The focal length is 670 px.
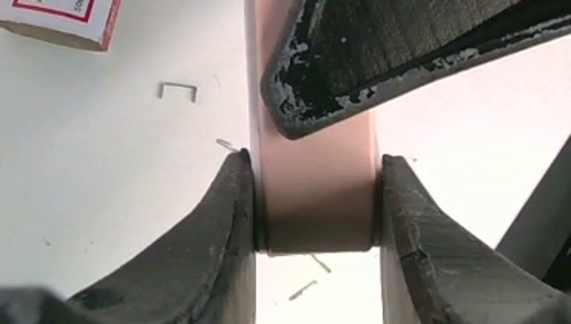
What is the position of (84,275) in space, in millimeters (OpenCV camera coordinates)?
(-69, 39, 241)

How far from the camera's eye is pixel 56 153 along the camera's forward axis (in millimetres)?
244

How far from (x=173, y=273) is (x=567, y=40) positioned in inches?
10.52

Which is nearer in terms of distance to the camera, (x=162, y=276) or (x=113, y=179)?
(x=162, y=276)

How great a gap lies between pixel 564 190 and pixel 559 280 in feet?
0.127

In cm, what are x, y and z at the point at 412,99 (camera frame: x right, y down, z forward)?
(5.4, -2.7, 27.7)

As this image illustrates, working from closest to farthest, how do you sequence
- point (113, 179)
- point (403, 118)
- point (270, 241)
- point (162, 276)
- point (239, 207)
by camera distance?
point (162, 276)
point (239, 207)
point (270, 241)
point (113, 179)
point (403, 118)

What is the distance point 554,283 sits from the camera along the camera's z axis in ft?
0.931

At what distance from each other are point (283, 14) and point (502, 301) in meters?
0.080

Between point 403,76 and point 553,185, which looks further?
point 553,185

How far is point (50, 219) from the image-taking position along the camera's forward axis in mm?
241

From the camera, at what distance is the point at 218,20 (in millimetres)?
263

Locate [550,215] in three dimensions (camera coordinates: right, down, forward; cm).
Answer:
(11.5, 2.3, 28.5)

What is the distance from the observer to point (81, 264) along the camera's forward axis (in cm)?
24.1

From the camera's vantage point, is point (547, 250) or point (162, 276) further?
point (547, 250)

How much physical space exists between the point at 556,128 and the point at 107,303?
0.259 m

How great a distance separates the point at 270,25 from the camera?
0.134 meters

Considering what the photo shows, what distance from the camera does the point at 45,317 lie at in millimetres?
42

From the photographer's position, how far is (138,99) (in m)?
0.252

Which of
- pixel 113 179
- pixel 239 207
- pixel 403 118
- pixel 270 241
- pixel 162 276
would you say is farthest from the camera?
pixel 403 118

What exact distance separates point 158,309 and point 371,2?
0.065 meters

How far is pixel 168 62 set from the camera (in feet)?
0.841

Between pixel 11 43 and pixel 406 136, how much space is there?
0.511ft
